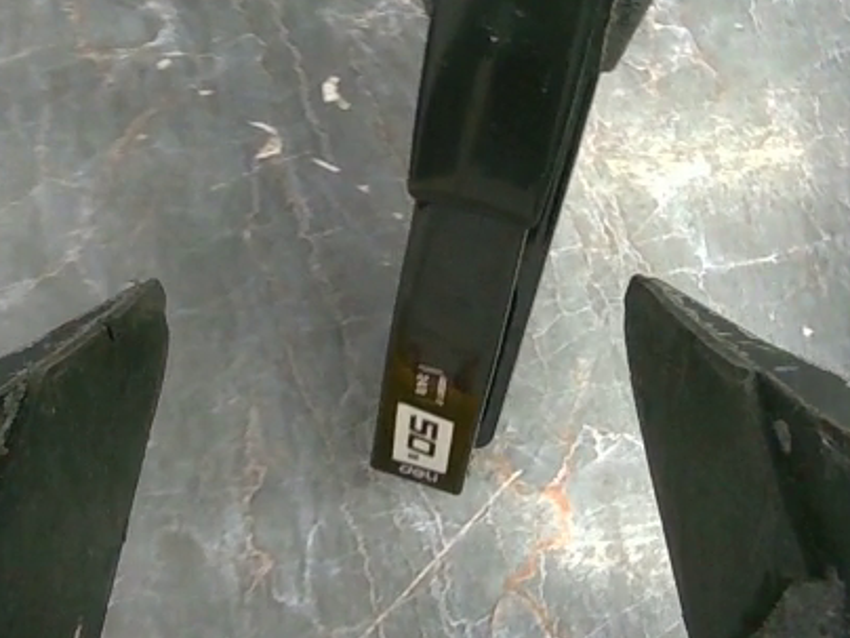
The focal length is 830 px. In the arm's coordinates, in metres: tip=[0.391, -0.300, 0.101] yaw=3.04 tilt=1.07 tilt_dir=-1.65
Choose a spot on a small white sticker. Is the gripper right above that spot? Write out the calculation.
Small white sticker: pixel (423, 436)
Where the gripper would land: (399, 314)
Gap right in the image ≈ 0.005 m
Gap up in the image ≈ -0.027 m
Image right, in the arm's axes = (cos(yaw), sin(yaw)) = (cos(3.04), sin(3.04)) = (-0.995, 0.101)
Image up, in the arm's axes = (-sin(yaw), cos(yaw)) = (-0.101, -0.995)
Move = gap right × image right + gap up × image up = 0.005 × (-0.995, 0.101) + (-0.027) × (-0.101, -0.995) = (-0.002, 0.027) m
Target = tip + move = (0.391, -0.300) + (-0.002, 0.027) = (0.389, -0.273) m
Distance to move = √((-0.002)² + 0.027²) = 0.027 m
Lined up (within 0.02 m)? 0.027 ≥ 0.02, so no
